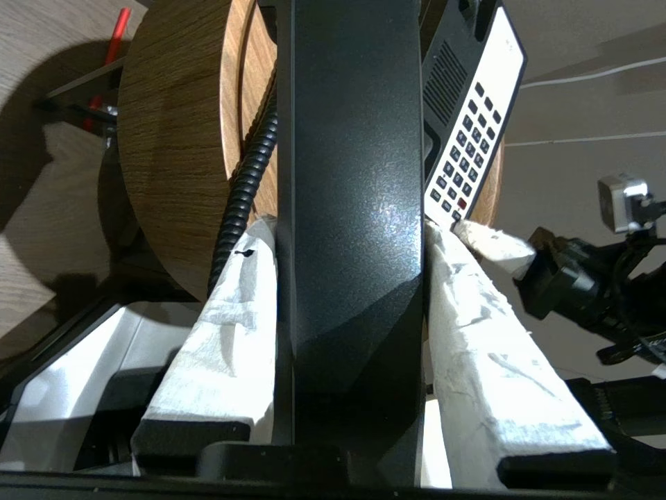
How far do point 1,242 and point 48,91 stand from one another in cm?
24.0

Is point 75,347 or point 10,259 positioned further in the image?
point 10,259

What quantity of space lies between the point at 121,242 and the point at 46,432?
1.164 ft

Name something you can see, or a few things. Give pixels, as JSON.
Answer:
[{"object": "handset", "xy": [350, 208]}]

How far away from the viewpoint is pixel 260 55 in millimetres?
282

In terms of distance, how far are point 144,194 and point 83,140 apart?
1.584ft

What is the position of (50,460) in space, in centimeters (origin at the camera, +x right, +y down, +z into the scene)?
(-34.7, 26.0, 53.2)

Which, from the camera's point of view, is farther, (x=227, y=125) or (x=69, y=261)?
(x=69, y=261)

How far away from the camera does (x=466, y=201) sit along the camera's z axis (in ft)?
1.404

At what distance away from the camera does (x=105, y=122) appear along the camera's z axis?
0.730 metres

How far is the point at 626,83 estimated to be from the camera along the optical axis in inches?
30.75

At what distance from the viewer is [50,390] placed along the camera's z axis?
52.1 centimetres

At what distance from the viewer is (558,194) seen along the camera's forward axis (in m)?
1.046

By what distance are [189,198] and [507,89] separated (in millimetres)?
318

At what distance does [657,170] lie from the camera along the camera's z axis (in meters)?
0.923

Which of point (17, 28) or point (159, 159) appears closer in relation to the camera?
point (159, 159)

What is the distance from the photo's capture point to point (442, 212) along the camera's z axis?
0.405m

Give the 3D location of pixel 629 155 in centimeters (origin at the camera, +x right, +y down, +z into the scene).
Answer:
(60.6, -19.2, 96.0)
